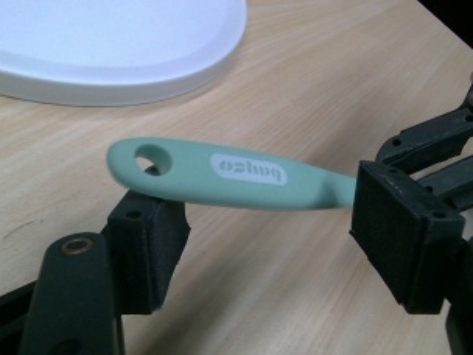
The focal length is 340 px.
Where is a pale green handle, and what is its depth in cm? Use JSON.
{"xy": [210, 175], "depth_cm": 7.8}
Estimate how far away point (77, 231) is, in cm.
11.5
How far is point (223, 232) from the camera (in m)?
0.139
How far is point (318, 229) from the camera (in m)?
0.162
